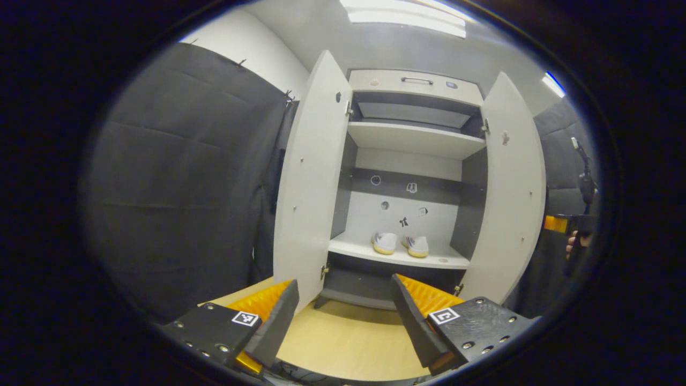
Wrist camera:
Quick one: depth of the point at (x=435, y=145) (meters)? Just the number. 0.601
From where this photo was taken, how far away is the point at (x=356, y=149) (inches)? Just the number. 31.8
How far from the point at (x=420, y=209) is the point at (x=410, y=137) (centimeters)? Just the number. 38.7
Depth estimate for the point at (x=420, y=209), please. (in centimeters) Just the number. 75.8
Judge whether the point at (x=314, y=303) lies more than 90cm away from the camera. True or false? False.
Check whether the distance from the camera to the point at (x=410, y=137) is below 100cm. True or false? True.
